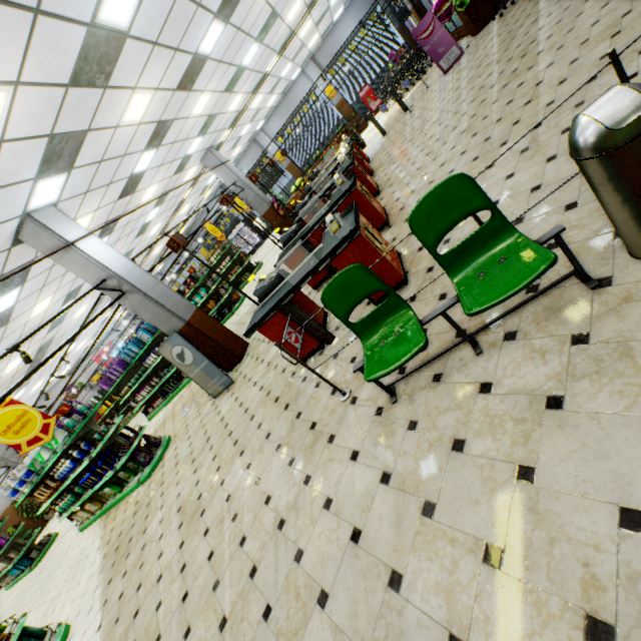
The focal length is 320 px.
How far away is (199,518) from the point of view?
4.32m

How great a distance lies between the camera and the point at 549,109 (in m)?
3.97

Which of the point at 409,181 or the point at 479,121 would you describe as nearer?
the point at 479,121

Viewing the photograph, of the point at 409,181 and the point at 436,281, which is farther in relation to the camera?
the point at 409,181

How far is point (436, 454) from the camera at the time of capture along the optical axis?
7.25ft

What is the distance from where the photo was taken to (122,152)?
755cm

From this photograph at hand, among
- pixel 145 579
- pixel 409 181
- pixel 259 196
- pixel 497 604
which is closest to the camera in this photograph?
pixel 497 604

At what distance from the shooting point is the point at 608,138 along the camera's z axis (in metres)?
1.54

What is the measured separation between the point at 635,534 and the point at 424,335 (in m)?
1.34

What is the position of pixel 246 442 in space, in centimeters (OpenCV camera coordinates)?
(-107, 178, 468)

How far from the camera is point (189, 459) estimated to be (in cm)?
618

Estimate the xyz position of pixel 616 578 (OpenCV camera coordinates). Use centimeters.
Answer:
(117, 102, 127)

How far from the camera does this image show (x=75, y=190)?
6.94 meters

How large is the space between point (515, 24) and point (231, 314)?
1253cm

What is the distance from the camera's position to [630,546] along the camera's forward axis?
50.8 inches

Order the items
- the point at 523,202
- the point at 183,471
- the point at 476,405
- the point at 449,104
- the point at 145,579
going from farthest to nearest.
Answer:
the point at 449,104 > the point at 183,471 > the point at 145,579 > the point at 523,202 > the point at 476,405

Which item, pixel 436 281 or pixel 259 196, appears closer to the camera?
pixel 436 281

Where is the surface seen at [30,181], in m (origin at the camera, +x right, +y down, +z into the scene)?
(-4.96, -2.37, 5.48)

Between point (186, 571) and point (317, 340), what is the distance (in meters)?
3.17

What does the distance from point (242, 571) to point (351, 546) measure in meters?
1.39

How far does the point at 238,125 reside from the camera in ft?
51.4

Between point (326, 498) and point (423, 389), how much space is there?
1.25 metres

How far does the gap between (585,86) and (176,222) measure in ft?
65.4
